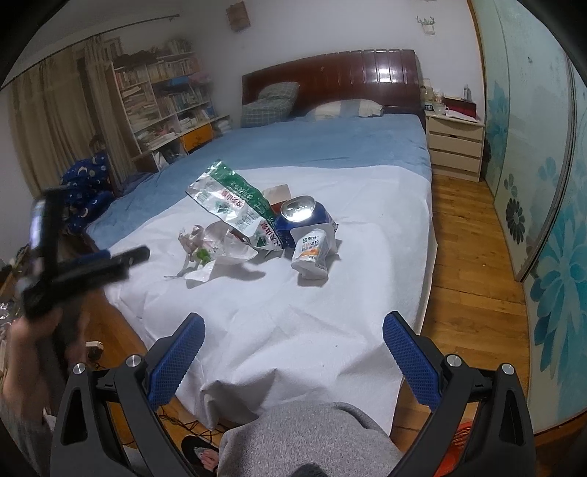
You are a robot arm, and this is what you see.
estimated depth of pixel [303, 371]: 211 millimeters
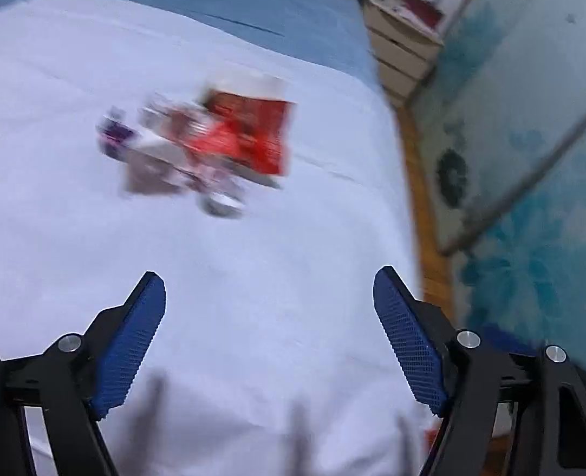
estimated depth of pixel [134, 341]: 84 millimeters
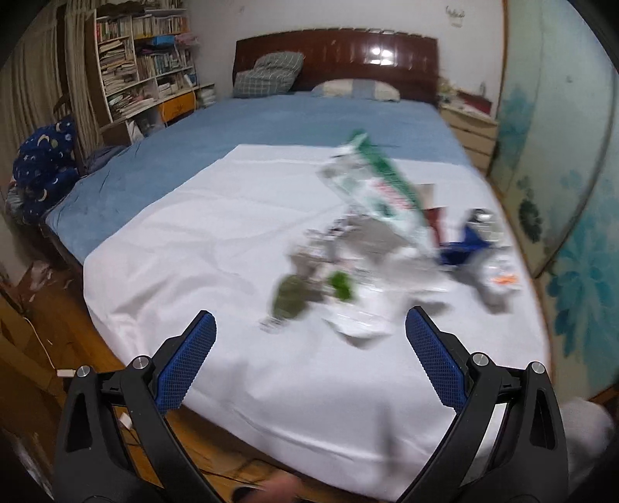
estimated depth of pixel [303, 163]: 573 millimeters
